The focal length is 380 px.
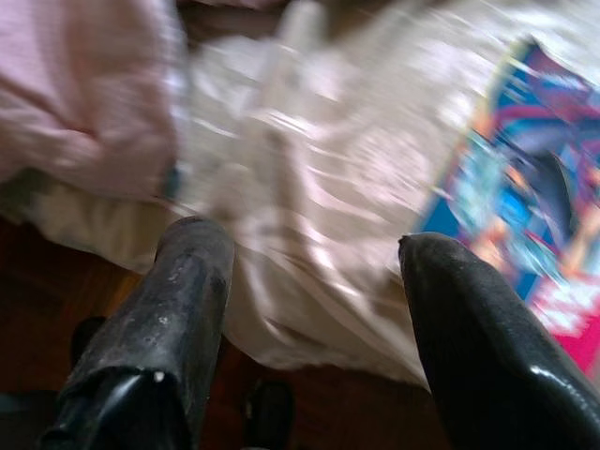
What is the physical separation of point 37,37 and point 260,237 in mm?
179

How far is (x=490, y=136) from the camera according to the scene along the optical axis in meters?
0.276

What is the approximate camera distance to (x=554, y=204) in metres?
0.270

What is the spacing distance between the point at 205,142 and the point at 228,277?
0.668 ft

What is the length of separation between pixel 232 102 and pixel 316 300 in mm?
161

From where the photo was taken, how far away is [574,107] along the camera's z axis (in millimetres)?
282

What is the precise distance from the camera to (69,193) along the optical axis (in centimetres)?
27.5

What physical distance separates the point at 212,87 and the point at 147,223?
0.113 meters

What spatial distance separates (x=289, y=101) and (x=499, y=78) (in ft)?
0.535

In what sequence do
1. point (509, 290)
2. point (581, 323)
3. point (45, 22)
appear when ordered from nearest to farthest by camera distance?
1. point (509, 290)
2. point (45, 22)
3. point (581, 323)

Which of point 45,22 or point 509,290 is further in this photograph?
point 45,22

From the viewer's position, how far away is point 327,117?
283 millimetres

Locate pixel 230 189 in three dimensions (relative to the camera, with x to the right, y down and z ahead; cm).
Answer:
(-5.2, -2.5, 26.8)

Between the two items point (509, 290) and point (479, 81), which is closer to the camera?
point (509, 290)

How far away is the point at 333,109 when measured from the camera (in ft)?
0.936

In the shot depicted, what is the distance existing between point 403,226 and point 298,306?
0.332 ft

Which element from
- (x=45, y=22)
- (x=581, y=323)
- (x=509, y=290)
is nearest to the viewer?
(x=509, y=290)

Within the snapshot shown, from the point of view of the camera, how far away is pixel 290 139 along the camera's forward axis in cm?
27.4

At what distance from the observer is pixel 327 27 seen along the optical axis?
0.951 ft

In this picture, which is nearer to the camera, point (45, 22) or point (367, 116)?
point (45, 22)

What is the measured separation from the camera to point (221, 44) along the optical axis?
280 mm

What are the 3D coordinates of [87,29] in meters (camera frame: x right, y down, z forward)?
(-0.113, -0.103, 0.193)

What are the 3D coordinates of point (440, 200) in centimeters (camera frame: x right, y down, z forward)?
(10.0, -1.7, 26.8)
